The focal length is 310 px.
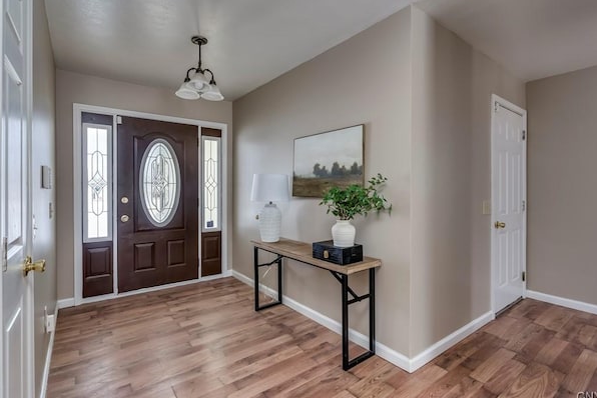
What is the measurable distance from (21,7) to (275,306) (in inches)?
115

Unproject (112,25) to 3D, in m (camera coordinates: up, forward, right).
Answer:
(1.34, 2.33, -1.43)

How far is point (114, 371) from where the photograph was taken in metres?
2.10

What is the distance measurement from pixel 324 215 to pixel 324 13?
63.6 inches

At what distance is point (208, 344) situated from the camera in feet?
8.07

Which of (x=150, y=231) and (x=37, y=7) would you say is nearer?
(x=37, y=7)

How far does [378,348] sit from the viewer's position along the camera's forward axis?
230 centimetres

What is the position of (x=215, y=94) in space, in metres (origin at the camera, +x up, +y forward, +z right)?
(0.88, 2.55, -0.70)

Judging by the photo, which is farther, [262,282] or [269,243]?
[262,282]

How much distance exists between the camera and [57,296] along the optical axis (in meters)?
3.14

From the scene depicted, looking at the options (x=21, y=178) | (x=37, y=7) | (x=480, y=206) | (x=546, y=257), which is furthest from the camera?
(x=546, y=257)

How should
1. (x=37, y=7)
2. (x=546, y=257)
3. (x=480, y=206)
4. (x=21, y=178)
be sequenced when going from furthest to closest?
(x=546, y=257) > (x=480, y=206) > (x=37, y=7) > (x=21, y=178)

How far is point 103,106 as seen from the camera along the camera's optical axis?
3416 mm

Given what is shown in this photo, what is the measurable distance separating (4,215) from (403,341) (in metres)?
2.24

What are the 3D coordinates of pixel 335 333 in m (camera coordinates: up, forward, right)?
(-1.15, 2.63, 0.31)

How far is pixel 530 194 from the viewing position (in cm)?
345

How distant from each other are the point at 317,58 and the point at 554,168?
9.11 feet

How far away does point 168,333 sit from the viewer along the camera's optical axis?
8.69 feet

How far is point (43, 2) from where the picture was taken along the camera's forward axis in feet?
6.61

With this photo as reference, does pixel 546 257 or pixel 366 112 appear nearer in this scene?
pixel 366 112

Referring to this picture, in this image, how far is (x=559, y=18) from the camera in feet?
7.23

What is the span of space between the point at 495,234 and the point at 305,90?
2.31 metres

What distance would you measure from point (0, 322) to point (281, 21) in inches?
91.9
